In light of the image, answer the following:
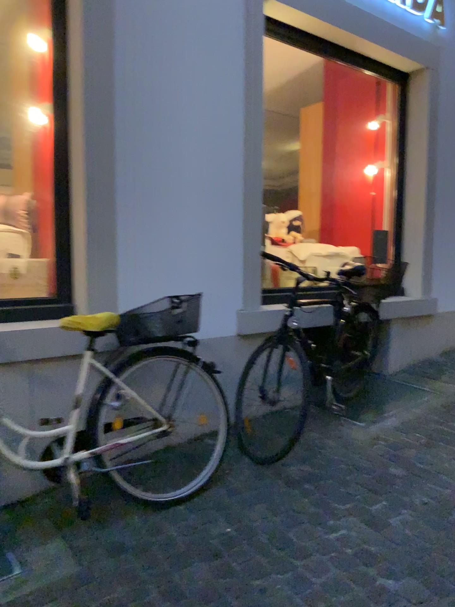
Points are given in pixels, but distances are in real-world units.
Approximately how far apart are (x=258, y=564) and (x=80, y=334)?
4.31 ft

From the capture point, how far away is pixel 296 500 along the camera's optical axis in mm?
2305

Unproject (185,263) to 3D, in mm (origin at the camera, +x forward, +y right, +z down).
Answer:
(2869, -238, -192)

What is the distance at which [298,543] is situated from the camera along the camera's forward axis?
2.01m

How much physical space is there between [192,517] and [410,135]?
359cm

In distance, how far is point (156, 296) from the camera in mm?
2740

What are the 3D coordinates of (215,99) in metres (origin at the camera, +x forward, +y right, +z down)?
(2.92, -0.06, -1.15)

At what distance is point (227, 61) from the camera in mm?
2939

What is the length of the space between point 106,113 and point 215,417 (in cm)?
177

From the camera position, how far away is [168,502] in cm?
237

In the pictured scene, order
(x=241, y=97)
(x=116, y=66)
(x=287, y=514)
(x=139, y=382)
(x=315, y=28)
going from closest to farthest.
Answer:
(x=287, y=514) → (x=116, y=66) → (x=139, y=382) → (x=241, y=97) → (x=315, y=28)

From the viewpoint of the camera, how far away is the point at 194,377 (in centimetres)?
295

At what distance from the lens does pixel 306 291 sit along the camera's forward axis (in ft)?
10.8

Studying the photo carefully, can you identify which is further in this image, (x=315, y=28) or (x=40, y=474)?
(x=315, y=28)

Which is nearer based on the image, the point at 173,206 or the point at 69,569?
the point at 69,569

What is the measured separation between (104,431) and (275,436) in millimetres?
1079

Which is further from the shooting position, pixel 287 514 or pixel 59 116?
pixel 59 116

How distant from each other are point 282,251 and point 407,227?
113 cm

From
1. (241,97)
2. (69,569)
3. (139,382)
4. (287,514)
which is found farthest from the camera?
(241,97)

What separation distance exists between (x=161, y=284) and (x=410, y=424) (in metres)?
1.77

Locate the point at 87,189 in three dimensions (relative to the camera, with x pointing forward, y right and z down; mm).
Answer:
(2543, -703, -542)

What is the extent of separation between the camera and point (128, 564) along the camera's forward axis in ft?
6.24

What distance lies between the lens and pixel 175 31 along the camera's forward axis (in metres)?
2.70
